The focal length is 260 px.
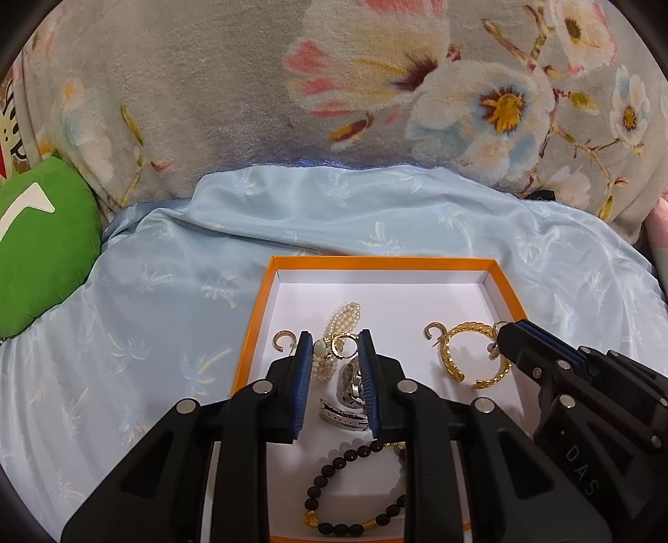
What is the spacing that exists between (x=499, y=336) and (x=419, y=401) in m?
0.09

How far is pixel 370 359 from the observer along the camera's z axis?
9.6cm

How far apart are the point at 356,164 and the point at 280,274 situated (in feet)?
0.58

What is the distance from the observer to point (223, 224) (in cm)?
25.6

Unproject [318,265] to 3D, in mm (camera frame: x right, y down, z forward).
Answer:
(-13, -5, 221)

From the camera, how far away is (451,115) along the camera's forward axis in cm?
24.2

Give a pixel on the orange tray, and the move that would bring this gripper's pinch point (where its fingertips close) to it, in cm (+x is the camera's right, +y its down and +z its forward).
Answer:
[255, 334], offset (-5.4, 0.9, 3.8)

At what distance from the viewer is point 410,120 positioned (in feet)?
0.84

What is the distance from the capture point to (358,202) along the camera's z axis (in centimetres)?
26.2

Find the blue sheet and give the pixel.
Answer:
(167, 301)

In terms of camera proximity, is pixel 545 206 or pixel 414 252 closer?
pixel 414 252

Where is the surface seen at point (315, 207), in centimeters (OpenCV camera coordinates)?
(-1.9, -6.7, 26.4)

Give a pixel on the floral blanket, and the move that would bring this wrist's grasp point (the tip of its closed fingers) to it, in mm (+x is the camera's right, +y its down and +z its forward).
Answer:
(251,105), offset (-94, -224, 108)

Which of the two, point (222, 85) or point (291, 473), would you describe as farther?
point (222, 85)

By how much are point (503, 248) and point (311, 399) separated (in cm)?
23.6

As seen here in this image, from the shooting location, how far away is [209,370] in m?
0.17

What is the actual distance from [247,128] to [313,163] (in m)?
0.09

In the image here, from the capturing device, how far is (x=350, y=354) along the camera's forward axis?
7.05 inches

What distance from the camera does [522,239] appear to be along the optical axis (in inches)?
9.39
